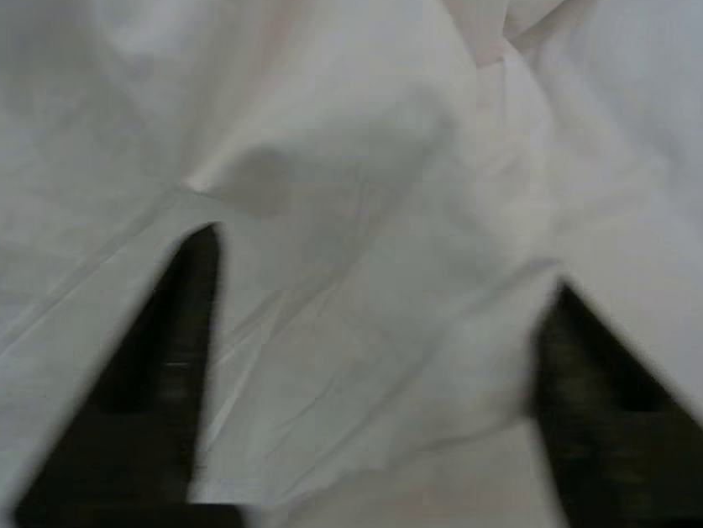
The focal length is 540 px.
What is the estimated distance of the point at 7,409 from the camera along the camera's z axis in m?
0.175

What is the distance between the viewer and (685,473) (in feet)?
0.237

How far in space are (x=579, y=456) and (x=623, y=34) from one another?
0.190 metres

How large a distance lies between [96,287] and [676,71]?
0.710 feet

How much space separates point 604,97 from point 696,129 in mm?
33

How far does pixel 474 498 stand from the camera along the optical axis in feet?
0.562

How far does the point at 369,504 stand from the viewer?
17.4 cm

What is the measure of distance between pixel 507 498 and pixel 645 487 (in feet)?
0.357

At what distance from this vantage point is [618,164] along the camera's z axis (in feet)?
0.651

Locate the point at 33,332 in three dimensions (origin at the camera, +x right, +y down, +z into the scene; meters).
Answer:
(-0.102, 0.022, 0.165)

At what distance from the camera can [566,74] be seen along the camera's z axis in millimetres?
218

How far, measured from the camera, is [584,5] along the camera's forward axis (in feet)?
0.737

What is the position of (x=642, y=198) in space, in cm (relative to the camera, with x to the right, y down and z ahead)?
(10.0, -2.2, 19.2)

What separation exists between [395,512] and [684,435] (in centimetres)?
11.5

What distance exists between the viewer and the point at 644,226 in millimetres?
188

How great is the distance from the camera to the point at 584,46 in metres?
0.219

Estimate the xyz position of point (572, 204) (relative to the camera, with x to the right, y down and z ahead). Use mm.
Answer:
(78, -21, 196)
